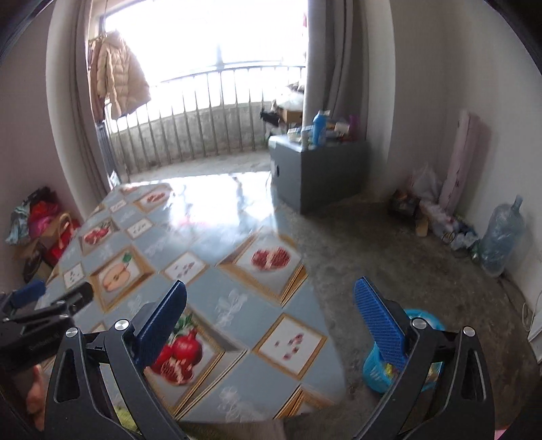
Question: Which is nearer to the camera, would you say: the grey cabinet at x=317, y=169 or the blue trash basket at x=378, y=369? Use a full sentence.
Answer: Of the two, the grey cabinet at x=317, y=169 and the blue trash basket at x=378, y=369, the one nearest the camera is the blue trash basket.

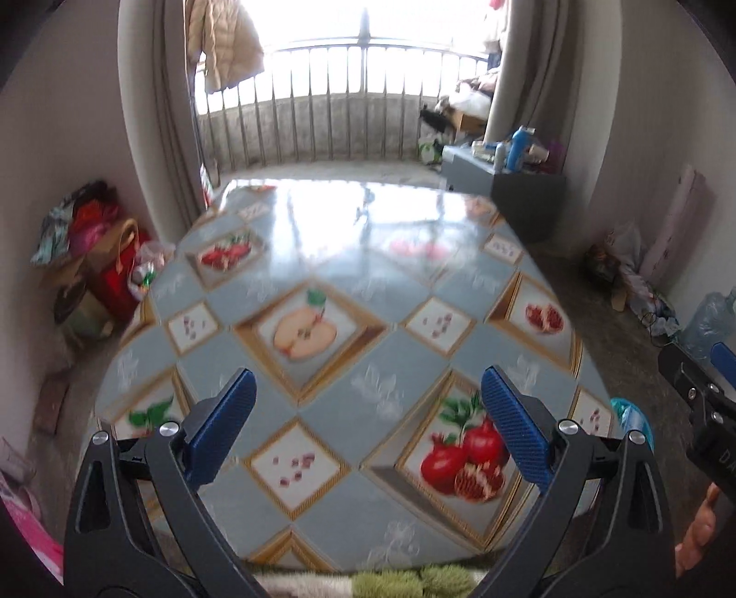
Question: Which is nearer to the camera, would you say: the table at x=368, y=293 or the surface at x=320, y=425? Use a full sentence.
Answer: Of the two, the table at x=368, y=293 and the surface at x=320, y=425, the one nearest the camera is the surface at x=320, y=425.

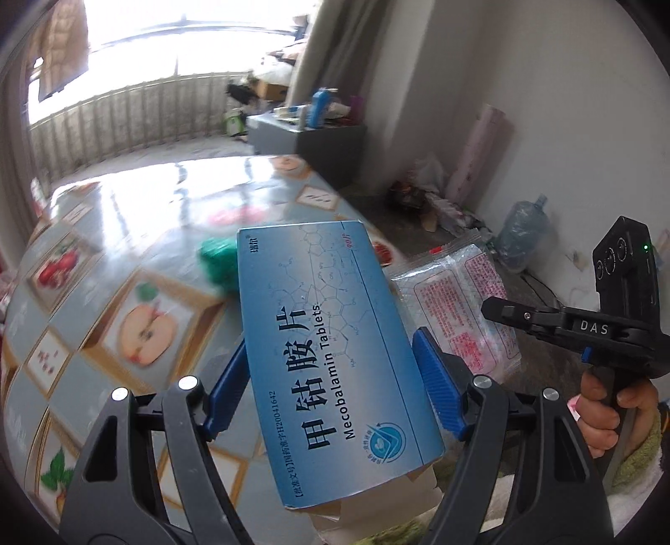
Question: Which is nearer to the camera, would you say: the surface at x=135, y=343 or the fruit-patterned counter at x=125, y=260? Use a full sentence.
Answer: Of the two, the surface at x=135, y=343 and the fruit-patterned counter at x=125, y=260, the one nearest the camera is the surface at x=135, y=343.

